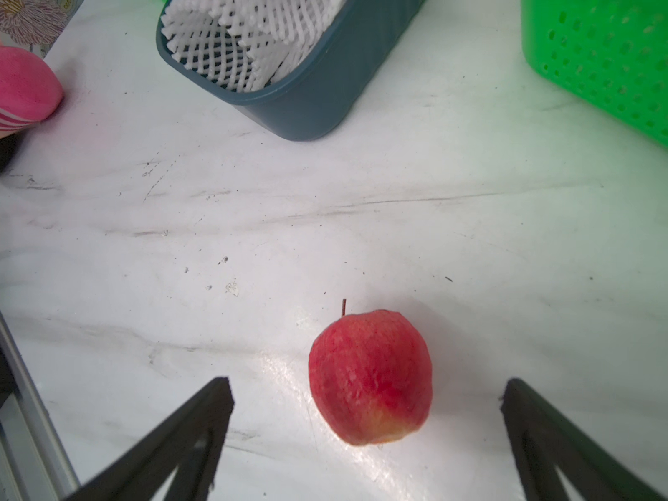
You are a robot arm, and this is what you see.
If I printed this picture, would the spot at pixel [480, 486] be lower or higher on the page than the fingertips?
lower
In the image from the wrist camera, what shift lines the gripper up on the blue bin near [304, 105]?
left by 4.1cm, up by 8.0cm
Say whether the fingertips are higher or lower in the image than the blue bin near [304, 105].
lower
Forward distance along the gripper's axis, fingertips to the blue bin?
approx. 13.4cm
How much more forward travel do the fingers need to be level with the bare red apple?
approx. 2.3cm
